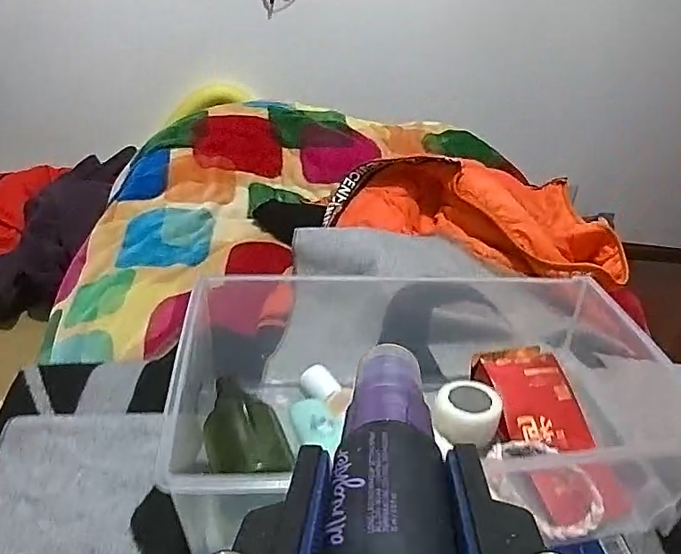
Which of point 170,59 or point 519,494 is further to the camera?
point 170,59

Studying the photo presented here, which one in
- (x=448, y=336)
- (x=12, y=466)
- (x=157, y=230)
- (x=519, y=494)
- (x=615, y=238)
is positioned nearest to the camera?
(x=519, y=494)

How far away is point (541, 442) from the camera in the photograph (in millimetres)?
295

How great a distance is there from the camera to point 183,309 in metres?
0.579

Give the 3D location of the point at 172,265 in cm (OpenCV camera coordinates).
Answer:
(-21.2, -1.7, 67.0)

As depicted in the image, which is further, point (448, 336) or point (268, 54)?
point (268, 54)

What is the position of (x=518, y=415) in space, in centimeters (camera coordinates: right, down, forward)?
(10.5, 8.1, 30.5)

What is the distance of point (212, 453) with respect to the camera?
0.796ft

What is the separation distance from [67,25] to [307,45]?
31.67 inches

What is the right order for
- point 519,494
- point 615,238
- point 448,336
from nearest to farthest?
point 519,494, point 448,336, point 615,238

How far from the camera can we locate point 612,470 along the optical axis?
20.4 centimetres

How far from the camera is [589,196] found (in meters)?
2.072

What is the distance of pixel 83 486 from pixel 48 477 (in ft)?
0.074

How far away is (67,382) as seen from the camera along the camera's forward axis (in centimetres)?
32.4

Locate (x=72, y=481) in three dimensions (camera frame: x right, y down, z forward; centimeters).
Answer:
(-14.7, 10.5, 25.5)

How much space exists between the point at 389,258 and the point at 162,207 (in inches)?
16.58

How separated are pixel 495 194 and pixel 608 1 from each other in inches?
62.72

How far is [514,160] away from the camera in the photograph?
1.960 metres

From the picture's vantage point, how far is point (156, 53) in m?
1.601

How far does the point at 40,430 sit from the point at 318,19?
162.5 cm

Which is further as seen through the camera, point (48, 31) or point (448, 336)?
point (48, 31)

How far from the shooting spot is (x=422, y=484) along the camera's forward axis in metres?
0.098

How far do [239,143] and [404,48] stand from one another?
1042mm
